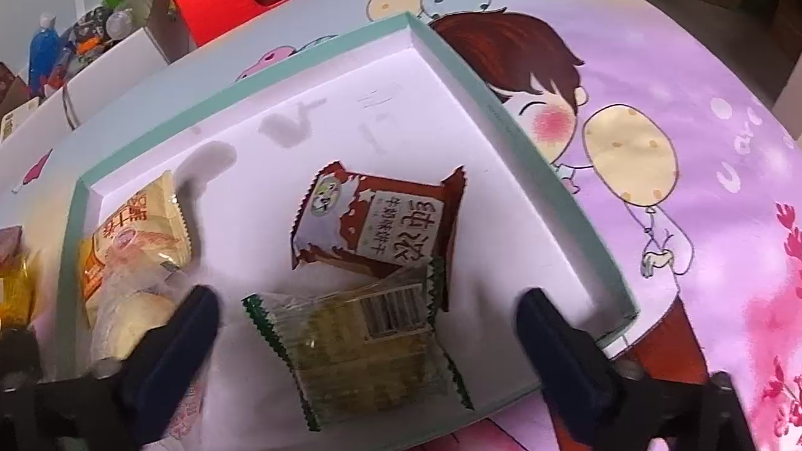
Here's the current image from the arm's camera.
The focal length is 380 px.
**The barcode at [393, 312]: how wide? Use millimetres.**
23 millimeters

**how far between the barcode at [393, 312] and the cartoon-print cloth at [643, 156]
Use millimetres.**
157 millimeters

**please estimate depth for the yellow-orange snack bag at [147, 231]
Use millimetres.**
185 millimeters

